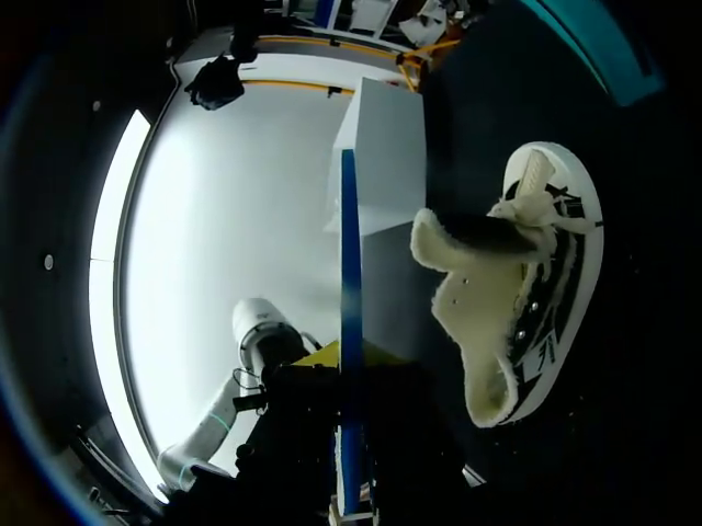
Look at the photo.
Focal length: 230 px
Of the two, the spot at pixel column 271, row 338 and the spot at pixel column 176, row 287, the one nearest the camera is the spot at pixel column 271, row 338.
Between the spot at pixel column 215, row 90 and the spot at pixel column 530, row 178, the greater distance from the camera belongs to the spot at pixel column 215, row 90.
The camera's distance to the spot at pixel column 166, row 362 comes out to 125 cm.
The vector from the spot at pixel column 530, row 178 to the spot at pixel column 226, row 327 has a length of 172 cm.
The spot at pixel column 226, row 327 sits 141 cm from the camera.
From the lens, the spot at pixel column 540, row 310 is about 11 cm away.
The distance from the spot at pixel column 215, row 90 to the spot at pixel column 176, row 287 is 136 cm.
